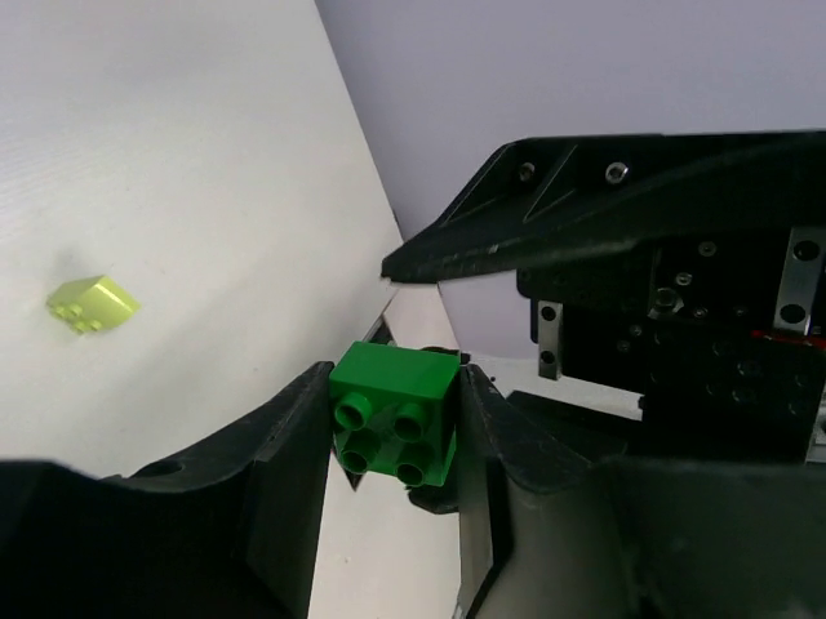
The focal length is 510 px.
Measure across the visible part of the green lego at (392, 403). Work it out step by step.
Actual span ≈ 3.5 cm
Edge pixels: (384, 472), (400, 348)
Span in the image = √((400 − 384)² + (472 − 348)²) = 125 px
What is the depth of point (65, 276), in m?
0.339
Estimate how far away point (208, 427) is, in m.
0.435
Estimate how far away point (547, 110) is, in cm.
66.5
